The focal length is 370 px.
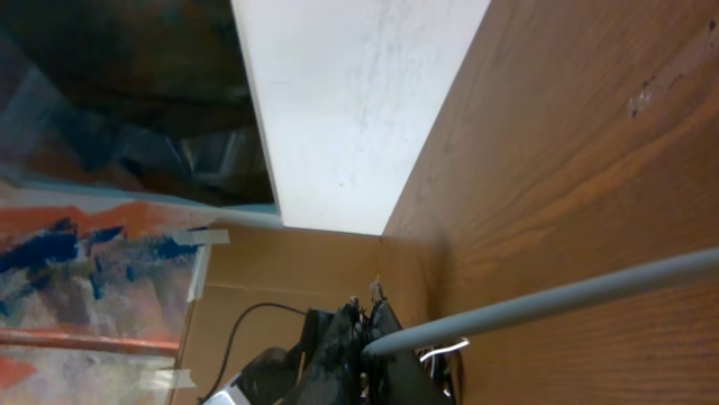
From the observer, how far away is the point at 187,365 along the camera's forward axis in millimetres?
1090

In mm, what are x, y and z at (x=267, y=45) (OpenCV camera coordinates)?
(-144, -253, 592)

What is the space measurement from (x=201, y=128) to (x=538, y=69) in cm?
131.7

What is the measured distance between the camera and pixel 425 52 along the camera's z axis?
57.9cm

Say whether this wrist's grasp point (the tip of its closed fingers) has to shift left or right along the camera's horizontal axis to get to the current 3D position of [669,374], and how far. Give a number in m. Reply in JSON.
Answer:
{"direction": "right", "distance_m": 0.167}

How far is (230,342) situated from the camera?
112.5cm

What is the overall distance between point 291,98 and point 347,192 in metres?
0.390

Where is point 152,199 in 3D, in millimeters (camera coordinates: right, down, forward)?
(-727, -4, 1292)

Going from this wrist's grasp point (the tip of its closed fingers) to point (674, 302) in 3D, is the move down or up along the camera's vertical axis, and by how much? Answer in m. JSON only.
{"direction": "down", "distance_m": 0.019}

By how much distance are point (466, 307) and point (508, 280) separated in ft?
0.377

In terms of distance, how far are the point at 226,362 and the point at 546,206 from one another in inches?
42.51

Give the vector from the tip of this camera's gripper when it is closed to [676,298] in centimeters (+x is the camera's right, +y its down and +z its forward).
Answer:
(17.1, 1.7, 9.7)

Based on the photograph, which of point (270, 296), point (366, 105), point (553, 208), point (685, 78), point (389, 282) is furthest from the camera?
point (270, 296)

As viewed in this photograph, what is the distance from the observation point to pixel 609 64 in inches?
10.15

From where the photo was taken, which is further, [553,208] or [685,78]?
[553,208]

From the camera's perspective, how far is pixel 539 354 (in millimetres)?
306

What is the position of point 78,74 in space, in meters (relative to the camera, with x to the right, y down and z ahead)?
(-0.974, -0.441, 1.263)

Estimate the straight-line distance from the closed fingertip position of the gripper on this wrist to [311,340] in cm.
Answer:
45.1

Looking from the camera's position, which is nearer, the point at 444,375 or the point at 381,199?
the point at 444,375

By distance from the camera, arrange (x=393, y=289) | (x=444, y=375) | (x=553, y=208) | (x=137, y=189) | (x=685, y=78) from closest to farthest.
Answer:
(x=685, y=78)
(x=553, y=208)
(x=444, y=375)
(x=393, y=289)
(x=137, y=189)

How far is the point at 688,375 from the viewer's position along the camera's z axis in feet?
0.600

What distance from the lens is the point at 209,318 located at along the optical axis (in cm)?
115.1

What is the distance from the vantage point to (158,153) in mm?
1360

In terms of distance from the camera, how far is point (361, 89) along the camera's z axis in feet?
2.180

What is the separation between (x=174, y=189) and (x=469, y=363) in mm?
1204

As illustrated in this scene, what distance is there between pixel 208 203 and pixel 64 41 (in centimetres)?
67.1

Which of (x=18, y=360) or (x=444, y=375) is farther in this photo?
(x=18, y=360)
